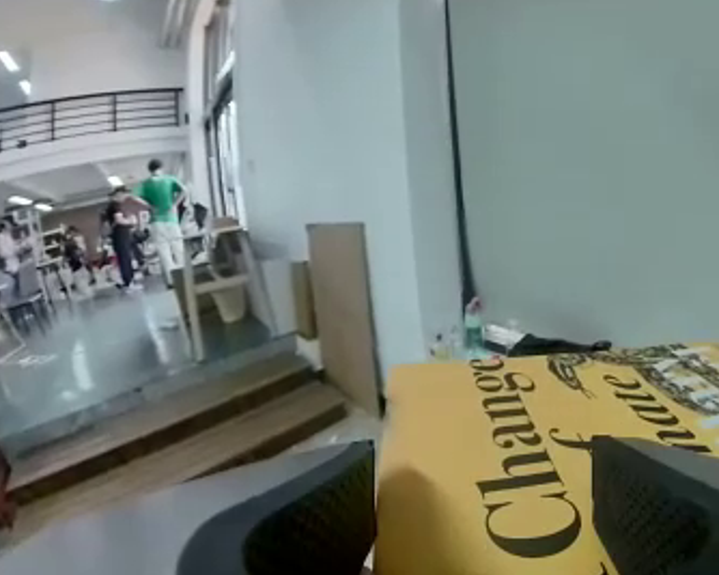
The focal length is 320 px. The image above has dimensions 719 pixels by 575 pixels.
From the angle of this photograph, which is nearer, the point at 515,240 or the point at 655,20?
the point at 655,20

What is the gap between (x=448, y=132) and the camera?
1.195 m

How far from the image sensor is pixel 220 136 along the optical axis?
15.963ft

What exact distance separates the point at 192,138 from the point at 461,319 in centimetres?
632.3

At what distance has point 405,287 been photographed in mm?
1321

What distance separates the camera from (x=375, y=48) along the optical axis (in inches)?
45.11

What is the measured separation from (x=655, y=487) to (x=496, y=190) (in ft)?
3.959

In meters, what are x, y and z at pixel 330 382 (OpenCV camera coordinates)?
(-0.200, 0.601, 2.133)

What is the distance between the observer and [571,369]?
0.389ft

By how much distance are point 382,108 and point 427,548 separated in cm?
134.8

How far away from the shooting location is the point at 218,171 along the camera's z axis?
17.178 feet

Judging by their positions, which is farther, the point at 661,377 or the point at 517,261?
the point at 517,261

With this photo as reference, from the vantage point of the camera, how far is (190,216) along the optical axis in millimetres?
5779

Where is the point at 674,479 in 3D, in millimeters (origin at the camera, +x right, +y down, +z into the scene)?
(61, 42, 40)

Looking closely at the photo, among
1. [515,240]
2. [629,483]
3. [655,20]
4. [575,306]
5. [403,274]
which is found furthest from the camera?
[403,274]

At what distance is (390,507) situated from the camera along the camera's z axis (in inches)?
3.65

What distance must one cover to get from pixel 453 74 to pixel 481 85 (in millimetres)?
161
